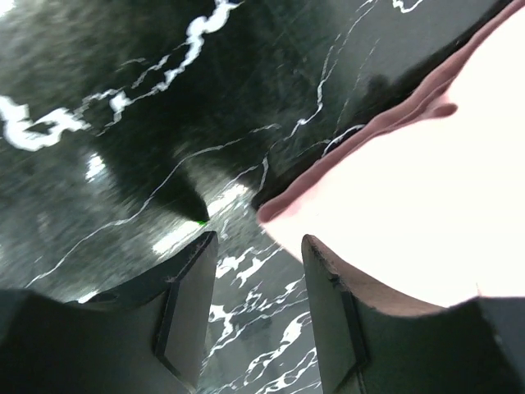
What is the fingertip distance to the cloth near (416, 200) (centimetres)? 10.7 cm
